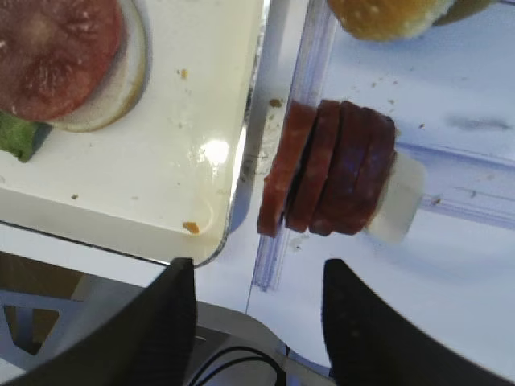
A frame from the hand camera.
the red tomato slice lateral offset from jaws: Left 9.8cm.
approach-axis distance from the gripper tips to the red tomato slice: 10.9cm.
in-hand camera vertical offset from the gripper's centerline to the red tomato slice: Up 6.5cm.
